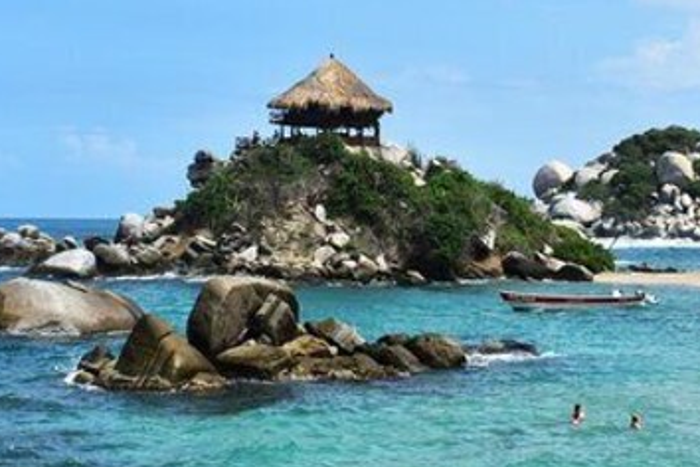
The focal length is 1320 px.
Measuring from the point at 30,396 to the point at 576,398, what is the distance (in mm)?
14425

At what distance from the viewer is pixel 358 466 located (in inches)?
1038

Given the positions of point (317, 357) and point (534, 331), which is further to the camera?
point (534, 331)

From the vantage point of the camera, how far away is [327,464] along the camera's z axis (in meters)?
26.6

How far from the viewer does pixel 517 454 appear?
27522 mm

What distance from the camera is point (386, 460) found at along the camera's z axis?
27041mm

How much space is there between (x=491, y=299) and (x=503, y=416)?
3783 centimetres

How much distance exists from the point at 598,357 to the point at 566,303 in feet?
64.3

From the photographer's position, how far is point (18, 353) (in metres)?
44.1

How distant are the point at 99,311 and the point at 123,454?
22893 millimetres

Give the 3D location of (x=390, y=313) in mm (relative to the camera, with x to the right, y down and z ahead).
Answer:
(1869, 3647, 60669)

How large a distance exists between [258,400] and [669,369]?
48.2ft

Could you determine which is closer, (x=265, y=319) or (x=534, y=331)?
(x=265, y=319)

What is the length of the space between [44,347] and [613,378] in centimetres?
1934

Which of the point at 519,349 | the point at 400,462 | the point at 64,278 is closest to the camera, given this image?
the point at 400,462

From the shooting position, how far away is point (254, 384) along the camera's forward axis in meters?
37.0

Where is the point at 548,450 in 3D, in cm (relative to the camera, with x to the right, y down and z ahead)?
(419, 454, 2801)

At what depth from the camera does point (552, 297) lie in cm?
6398

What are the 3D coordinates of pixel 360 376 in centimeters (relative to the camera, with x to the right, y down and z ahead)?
(33, 417, 3890)

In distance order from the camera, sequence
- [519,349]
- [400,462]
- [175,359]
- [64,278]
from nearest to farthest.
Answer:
[400,462] → [175,359] → [519,349] → [64,278]

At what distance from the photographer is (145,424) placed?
31.0 metres

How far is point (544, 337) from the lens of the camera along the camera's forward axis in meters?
52.1

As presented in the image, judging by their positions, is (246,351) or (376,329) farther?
(376,329)
